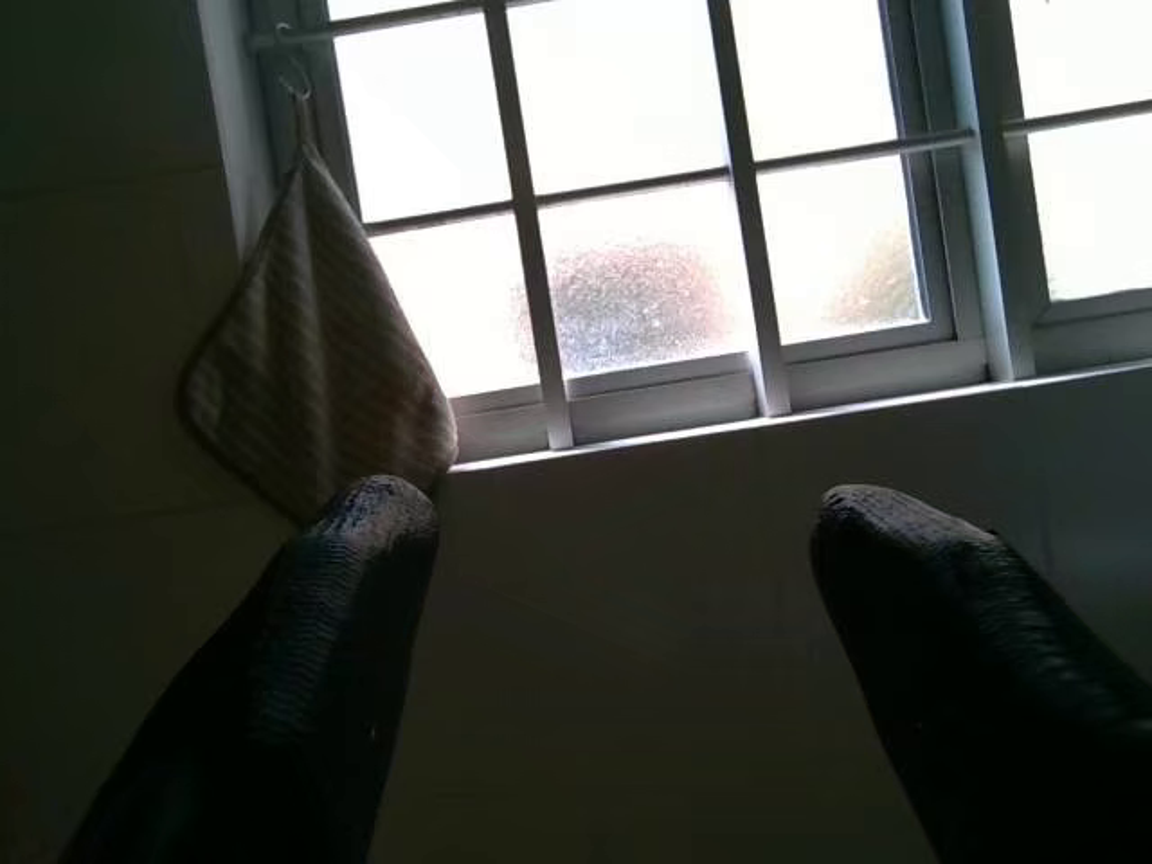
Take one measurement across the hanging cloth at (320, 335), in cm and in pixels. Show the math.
Physical size ≈ 16.8 cm
Edges: (180, 404), (397, 298)
Size in the image = √((397 - 180)² + (404 - 298)²) = 242 px
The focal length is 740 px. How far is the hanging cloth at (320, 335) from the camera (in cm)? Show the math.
Depth = focal length × physical size / size in the image = 740 × 16.8 / 242 = 51.4 cm
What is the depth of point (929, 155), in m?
0.60
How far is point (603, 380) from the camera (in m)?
0.61
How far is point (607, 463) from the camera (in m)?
0.53
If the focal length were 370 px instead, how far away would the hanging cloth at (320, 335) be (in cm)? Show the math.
Depth = focal length × physical size / size in the image = 370 × 16.8 / 242 = 25.7 cm
